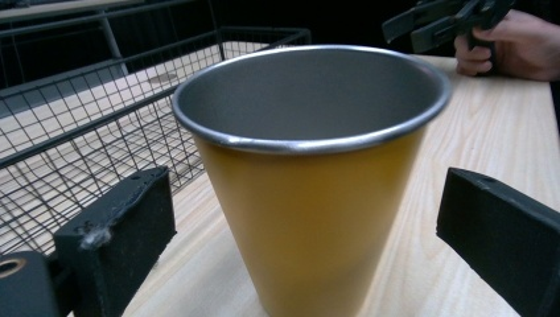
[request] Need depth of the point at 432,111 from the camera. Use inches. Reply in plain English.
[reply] The camera sees the point at 432,111 at a depth of 2.6 inches.
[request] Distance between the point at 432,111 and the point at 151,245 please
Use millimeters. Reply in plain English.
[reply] Going straight from the point at 432,111 to the point at 151,245 covers 78 millimeters.
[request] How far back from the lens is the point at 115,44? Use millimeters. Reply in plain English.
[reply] The range from the camera to the point at 115,44 is 1793 millimeters.
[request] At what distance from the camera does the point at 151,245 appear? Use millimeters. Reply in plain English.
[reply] The depth of the point at 151,245 is 76 millimeters.
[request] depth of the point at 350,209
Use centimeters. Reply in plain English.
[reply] Relative to the camera, the point at 350,209 sits at a depth of 7.4 centimeters.
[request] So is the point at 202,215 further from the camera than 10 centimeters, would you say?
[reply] Yep.
